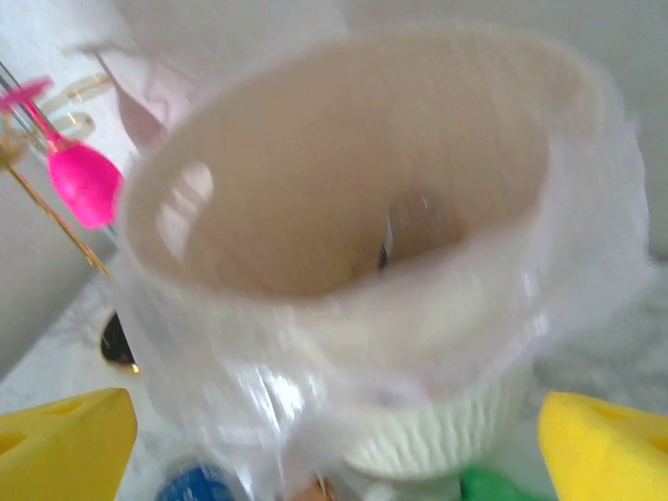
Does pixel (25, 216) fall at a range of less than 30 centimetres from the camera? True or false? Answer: false
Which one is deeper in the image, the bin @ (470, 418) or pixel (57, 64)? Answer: pixel (57, 64)
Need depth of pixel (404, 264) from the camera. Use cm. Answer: approx. 43.1 centimetres
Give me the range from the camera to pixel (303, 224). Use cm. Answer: approx. 40.3 centimetres
